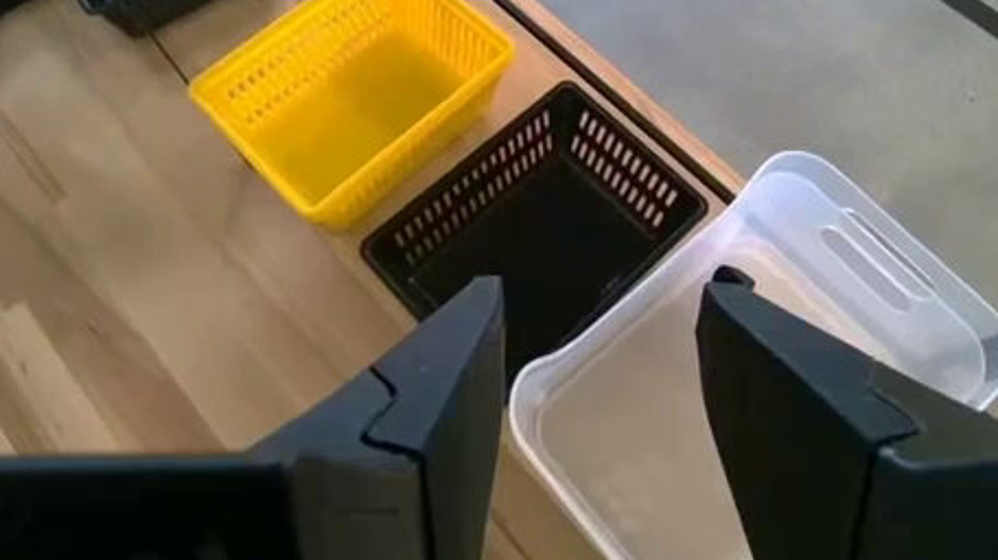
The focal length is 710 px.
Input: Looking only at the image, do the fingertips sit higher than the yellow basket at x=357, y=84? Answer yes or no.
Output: No.
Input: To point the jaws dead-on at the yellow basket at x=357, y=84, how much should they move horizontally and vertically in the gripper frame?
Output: To center the yellow basket at x=357, y=84 on the tool axis, the gripper moves 0.139 m left and 0.055 m down.
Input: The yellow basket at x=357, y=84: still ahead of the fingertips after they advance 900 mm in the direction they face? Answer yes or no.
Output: No
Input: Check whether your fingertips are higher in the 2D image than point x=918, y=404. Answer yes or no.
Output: Yes.
